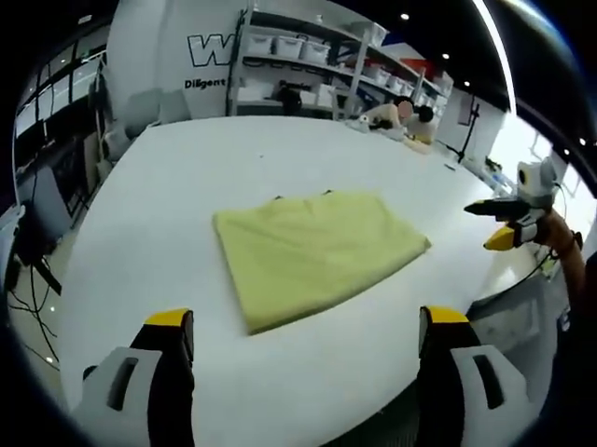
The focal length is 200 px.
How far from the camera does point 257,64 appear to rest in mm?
1905

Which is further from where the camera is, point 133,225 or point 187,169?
point 187,169

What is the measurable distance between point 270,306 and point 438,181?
0.872 meters

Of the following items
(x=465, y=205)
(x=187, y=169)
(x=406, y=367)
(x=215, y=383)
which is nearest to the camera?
(x=215, y=383)

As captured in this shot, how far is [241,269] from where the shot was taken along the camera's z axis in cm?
24.7

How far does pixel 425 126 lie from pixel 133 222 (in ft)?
8.148

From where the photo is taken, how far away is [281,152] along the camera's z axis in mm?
573

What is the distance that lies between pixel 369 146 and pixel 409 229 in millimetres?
603

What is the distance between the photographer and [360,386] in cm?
15.2

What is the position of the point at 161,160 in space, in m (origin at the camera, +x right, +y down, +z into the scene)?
(-0.405, -0.180, 0.441)

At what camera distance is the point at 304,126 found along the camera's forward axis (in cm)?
91.1

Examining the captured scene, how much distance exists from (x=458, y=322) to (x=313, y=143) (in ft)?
2.344

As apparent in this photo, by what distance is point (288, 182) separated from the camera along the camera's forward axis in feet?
1.438

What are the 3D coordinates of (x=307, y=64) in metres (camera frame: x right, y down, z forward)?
(0.063, -2.297, 2.185)

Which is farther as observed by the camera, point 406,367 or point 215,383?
point 406,367

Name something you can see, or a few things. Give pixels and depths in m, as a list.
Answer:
- garment [312,249]: 0.298 m

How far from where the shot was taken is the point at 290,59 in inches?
61.51

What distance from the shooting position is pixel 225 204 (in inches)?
13.48
